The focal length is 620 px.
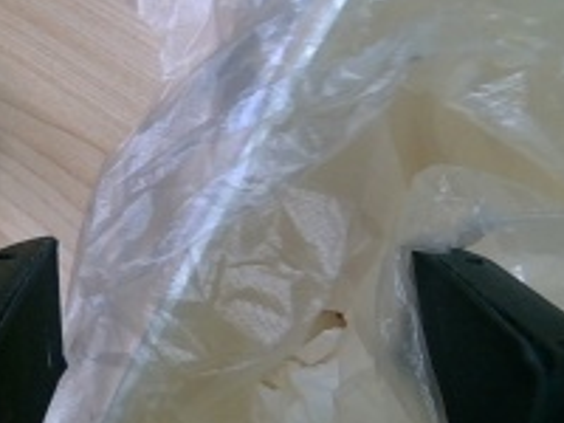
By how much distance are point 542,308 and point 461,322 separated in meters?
0.01

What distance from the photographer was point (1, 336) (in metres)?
0.07

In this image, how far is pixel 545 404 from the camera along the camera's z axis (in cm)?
7.3

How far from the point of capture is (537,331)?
0.08m

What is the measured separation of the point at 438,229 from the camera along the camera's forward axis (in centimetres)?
11.0

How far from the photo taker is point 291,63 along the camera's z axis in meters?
0.10

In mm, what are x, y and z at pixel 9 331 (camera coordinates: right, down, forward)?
(-34, 15, 72)

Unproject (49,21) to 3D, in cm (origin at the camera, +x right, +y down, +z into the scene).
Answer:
(-10.2, -8.4, 26.0)

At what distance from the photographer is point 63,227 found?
0.24 metres

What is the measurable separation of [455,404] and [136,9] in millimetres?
223

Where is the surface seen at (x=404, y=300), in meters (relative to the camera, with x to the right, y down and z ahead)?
(0.019, 0.015, 0.104)

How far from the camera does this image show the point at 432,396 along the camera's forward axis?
0.316 feet

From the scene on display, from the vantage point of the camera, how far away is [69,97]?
0.834ft

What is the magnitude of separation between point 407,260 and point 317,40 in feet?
0.13

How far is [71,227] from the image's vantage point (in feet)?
0.80
